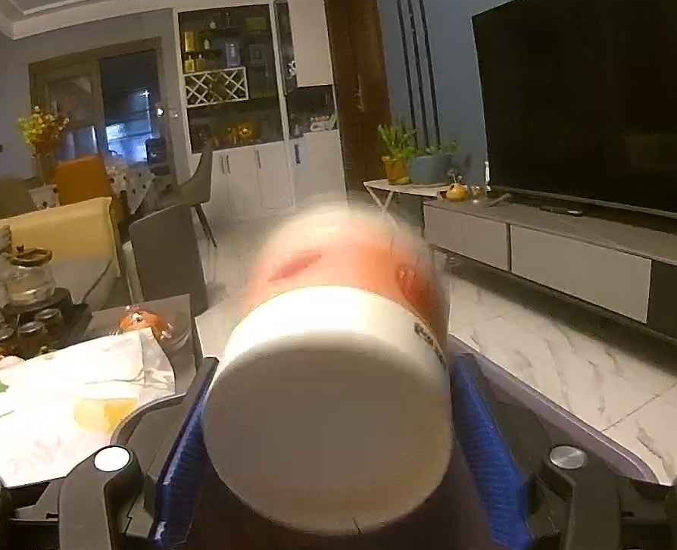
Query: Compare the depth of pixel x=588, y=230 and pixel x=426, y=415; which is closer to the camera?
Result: Pixel x=426, y=415.
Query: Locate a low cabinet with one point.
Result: x=643, y=267
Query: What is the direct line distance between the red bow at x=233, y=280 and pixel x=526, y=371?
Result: No red bow in view.
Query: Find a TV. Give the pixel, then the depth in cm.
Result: x=636, y=75, 117.5 cm
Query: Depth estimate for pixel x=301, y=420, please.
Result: 8.8 cm.
